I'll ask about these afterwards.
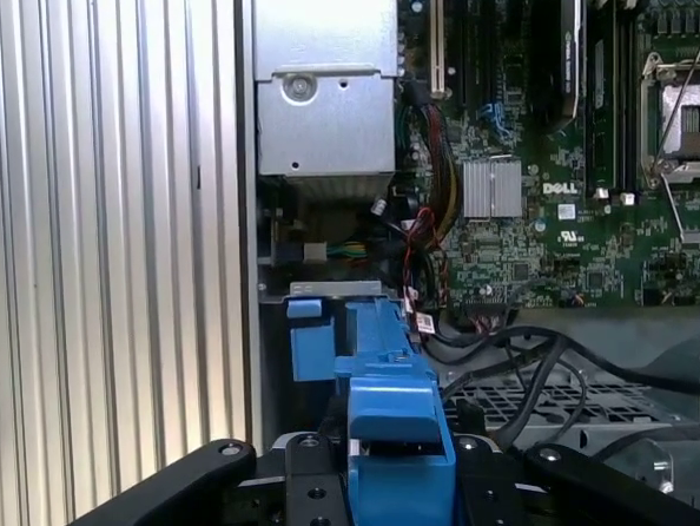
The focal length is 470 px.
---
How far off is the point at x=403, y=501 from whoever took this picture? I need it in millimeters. 98 mm
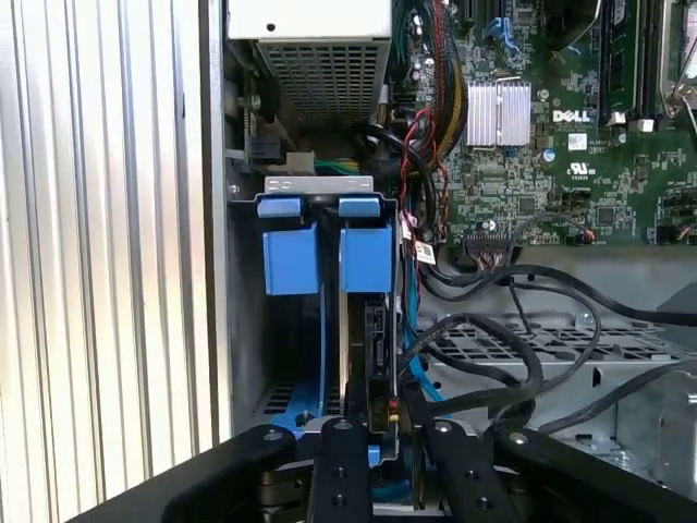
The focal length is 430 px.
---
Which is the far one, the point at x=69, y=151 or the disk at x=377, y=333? the point at x=69, y=151
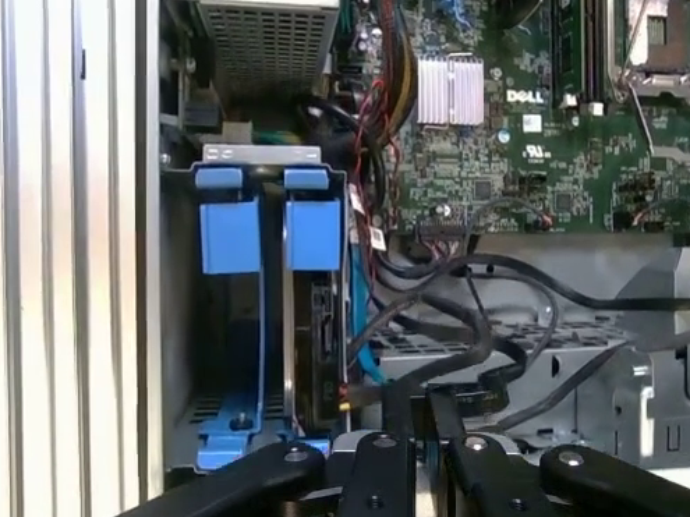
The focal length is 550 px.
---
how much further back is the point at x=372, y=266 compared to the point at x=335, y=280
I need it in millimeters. 137 mm
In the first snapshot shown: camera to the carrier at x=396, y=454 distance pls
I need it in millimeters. 103 mm
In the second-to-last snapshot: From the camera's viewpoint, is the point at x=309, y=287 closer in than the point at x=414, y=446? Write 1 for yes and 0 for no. 0
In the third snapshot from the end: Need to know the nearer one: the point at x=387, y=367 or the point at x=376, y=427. the point at x=376, y=427
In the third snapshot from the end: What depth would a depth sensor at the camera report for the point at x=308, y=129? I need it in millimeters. 214 mm
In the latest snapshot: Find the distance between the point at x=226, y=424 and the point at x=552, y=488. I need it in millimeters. 170 mm
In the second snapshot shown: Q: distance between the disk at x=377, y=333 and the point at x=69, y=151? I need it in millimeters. 288 mm
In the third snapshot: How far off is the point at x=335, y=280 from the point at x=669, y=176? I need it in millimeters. 294 mm
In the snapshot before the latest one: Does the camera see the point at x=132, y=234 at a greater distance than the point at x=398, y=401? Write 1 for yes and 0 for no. 1
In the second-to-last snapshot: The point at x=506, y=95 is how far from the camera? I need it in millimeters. 298 mm
